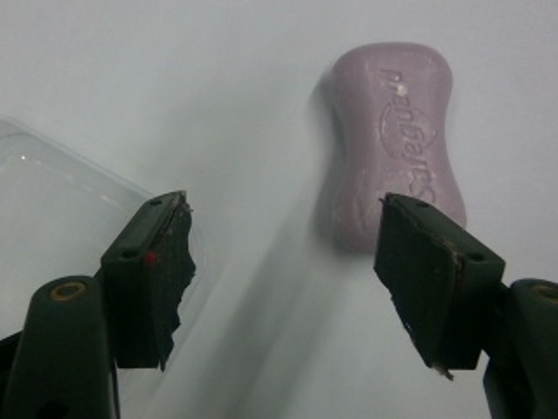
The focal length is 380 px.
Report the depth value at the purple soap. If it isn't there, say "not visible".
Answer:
14.9 centimetres.
